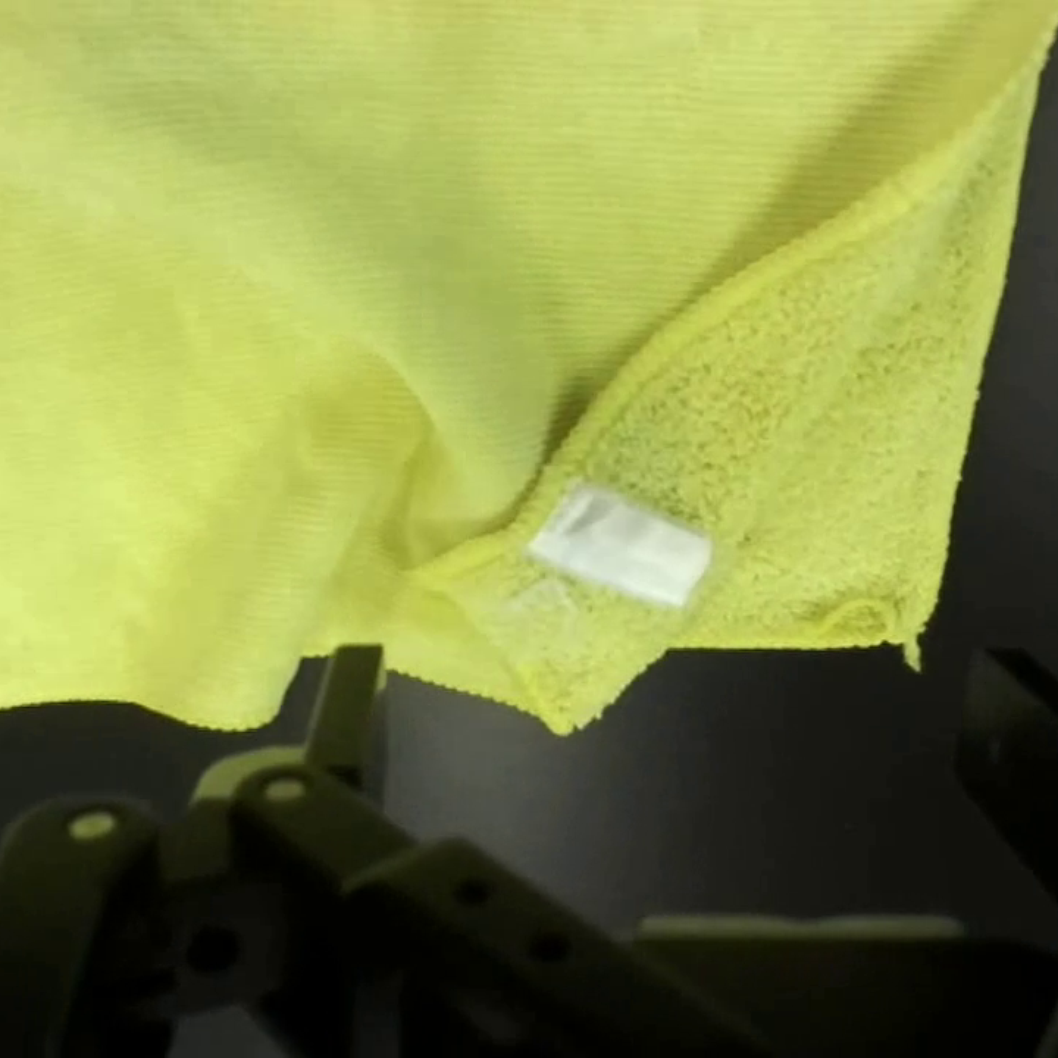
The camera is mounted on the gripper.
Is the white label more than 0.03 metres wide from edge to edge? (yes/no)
No.

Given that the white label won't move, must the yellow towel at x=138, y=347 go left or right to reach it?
Right.

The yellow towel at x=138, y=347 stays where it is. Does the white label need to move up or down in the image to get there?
Up.

